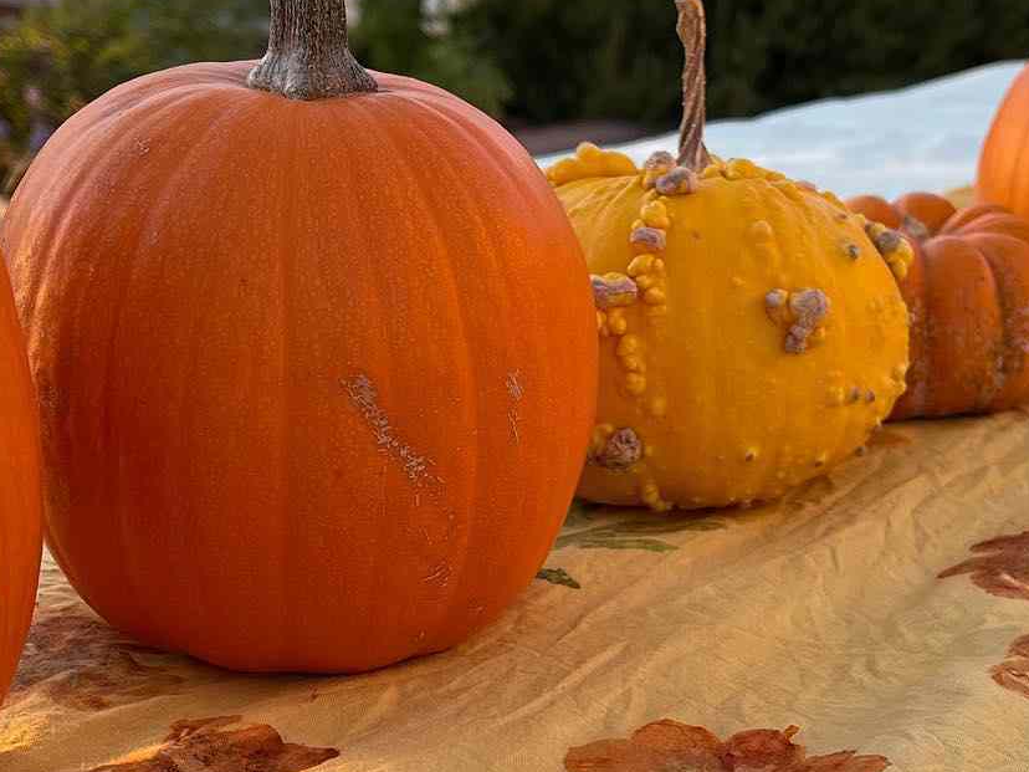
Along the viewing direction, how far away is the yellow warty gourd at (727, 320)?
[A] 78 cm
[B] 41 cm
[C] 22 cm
A
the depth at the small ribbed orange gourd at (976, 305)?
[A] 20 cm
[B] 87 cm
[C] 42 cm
B
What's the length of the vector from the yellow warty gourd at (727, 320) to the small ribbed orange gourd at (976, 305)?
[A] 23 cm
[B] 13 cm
B
